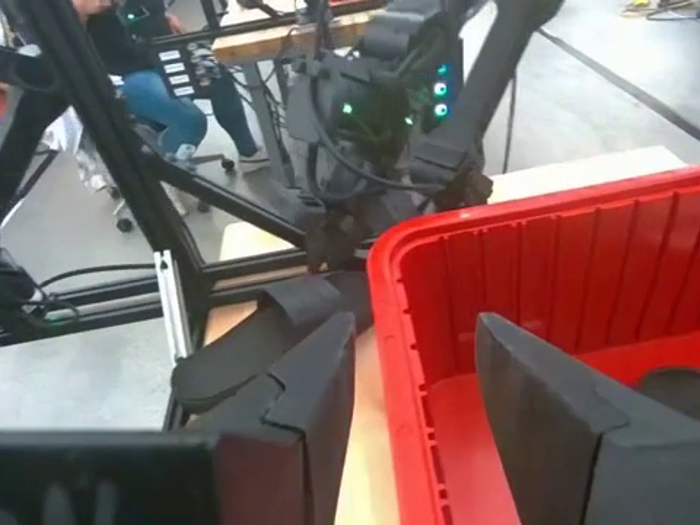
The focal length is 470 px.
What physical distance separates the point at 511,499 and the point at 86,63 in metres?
0.541

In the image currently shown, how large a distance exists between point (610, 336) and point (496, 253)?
0.608ft

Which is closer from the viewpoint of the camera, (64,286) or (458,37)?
(458,37)

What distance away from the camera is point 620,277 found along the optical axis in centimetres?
41.7

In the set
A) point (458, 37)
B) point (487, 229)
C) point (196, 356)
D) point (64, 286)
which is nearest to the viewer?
point (487, 229)

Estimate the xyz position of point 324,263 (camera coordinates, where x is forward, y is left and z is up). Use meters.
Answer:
(0.527, 0.027, -0.001)

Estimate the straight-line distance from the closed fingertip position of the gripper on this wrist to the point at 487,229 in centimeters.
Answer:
28.7

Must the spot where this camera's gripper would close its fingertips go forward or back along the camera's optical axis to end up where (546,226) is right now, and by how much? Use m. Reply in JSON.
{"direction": "forward", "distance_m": 0.268}

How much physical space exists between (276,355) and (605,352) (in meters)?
0.351

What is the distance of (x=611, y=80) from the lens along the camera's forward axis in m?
3.035

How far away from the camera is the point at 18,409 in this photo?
584mm

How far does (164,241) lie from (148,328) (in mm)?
139

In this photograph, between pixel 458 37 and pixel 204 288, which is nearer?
pixel 458 37

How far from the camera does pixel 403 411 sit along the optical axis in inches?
10.52

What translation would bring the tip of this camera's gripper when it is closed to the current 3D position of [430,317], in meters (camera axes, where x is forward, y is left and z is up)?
(0.315, -0.056, -0.031)

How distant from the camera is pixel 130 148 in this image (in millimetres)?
494

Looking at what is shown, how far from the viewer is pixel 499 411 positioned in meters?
0.089

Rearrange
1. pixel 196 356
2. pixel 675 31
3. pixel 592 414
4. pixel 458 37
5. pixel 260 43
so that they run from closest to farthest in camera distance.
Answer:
pixel 592 414, pixel 458 37, pixel 196 356, pixel 260 43, pixel 675 31

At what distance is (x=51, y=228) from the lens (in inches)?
99.37

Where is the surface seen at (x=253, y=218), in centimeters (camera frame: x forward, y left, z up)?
(57.2, 11.4, 5.3)

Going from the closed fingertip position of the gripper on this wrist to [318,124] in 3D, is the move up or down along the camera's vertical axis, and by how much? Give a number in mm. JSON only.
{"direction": "up", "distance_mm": 135}

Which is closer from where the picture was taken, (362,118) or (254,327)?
(362,118)

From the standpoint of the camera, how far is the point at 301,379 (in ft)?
0.242

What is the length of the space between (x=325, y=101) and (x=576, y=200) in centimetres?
21.9

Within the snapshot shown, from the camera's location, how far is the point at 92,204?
8.648 ft

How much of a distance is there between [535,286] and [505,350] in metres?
0.357

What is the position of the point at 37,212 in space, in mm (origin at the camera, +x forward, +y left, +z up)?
(2686, 1714, 276)
